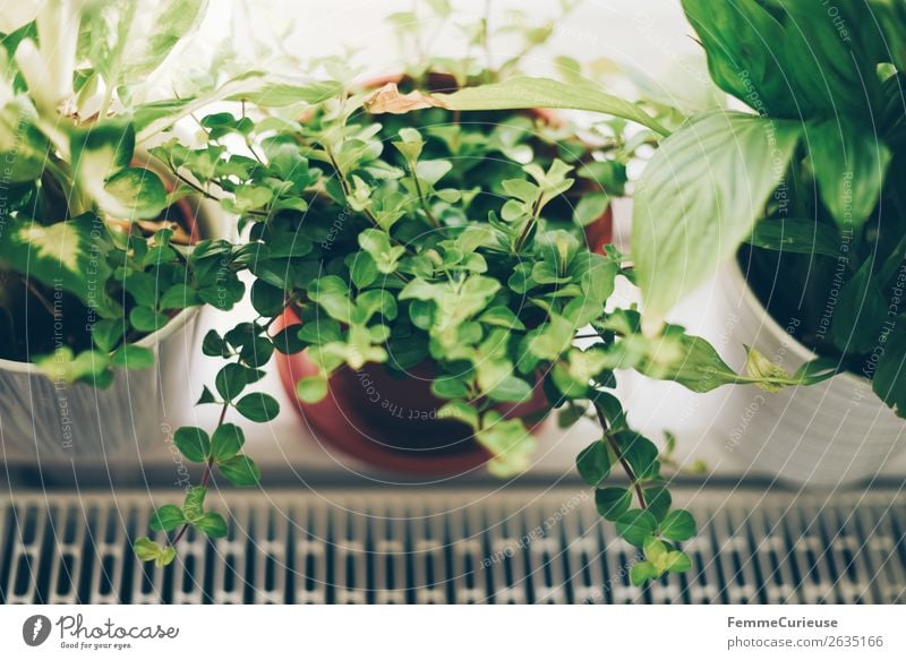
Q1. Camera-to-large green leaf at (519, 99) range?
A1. 48.9 cm

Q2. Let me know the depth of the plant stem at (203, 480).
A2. 51.5 cm

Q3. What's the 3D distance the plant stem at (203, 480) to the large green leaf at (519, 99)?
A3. 19.2 cm

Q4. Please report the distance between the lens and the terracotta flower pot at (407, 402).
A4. 51.8 cm

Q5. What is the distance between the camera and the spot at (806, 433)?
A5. 53.1 cm

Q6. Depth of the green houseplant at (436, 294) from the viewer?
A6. 46.4 cm

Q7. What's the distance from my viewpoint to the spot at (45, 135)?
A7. 48.9 cm

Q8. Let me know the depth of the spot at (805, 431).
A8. 53.1 cm

